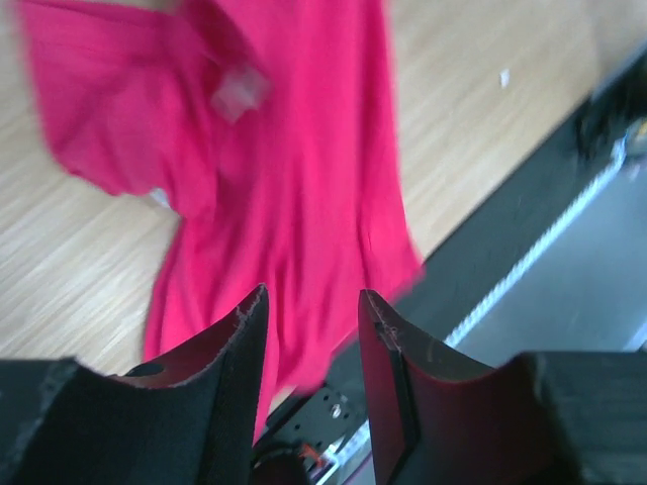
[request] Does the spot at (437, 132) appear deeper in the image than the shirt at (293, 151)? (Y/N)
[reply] Y
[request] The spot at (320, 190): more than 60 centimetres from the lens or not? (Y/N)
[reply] N
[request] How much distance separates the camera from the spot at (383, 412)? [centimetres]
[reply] 9.0 centimetres
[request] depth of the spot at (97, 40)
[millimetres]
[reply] 245 millimetres
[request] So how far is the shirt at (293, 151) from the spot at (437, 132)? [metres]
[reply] 0.160 metres
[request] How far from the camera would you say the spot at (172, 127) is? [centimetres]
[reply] 27.3 centimetres
